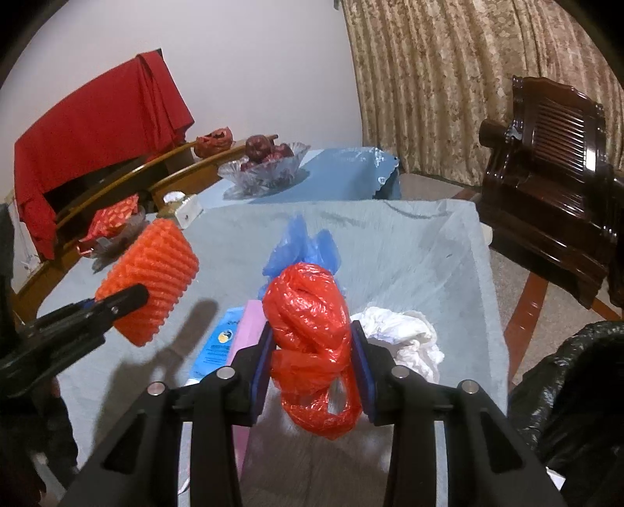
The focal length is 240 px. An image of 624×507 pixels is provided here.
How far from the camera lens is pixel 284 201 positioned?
526 millimetres

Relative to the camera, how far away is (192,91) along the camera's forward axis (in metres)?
1.152

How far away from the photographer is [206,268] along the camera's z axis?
357 mm

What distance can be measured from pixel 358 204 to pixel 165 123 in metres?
1.187

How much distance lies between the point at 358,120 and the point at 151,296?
8.329 feet

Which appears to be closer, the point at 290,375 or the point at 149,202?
the point at 290,375

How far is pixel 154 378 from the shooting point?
0.206 metres

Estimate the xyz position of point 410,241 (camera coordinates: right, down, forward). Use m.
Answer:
(0.131, -0.033, 0.300)

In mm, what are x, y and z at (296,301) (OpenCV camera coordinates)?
(-7, 16, 107)

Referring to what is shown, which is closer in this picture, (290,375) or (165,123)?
(290,375)

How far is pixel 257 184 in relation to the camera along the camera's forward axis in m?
0.573

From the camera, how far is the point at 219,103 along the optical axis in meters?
1.322

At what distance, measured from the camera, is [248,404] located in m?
0.064

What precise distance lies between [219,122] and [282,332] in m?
1.788

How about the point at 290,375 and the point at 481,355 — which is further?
the point at 481,355

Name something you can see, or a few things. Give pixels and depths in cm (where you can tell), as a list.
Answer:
- grey-blue tablecloth (410, 250): 28.9 cm
- wooden chair (554, 156)

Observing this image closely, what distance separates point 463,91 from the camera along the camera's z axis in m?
1.173

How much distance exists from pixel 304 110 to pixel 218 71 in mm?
815
